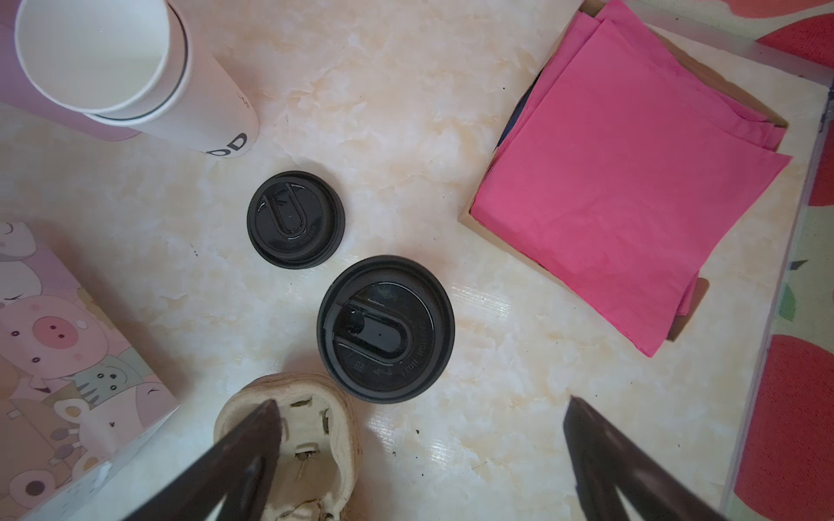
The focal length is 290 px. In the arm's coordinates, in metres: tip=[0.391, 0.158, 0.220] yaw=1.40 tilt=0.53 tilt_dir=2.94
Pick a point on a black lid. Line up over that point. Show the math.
Black lid: pixel (386, 317)
Where the gripper would land: (415, 346)
Gap right in the image ≈ -0.017 m
Gap up in the image ≈ 0.016 m
Image right, in the arm's axes = (cos(yaw), sin(yaw)) = (cos(1.40), sin(1.40)) = (0.170, 0.985)
Image up, in the arm's axes = (-sin(yaw), cos(yaw)) = (-0.985, 0.170)
Move = gap right × image right + gap up × image up = -0.017 × (0.170, 0.985) + 0.016 × (-0.985, 0.170) = (-0.019, -0.014) m
Target = tip + move = (0.391, 0.158) + (-0.019, -0.014) = (0.372, 0.144) m
Distance to move = √((-0.019)² + (-0.014)²) = 0.024 m
Lined up before the move (within 0.02 m)? 0.024 ≥ 0.02, so no
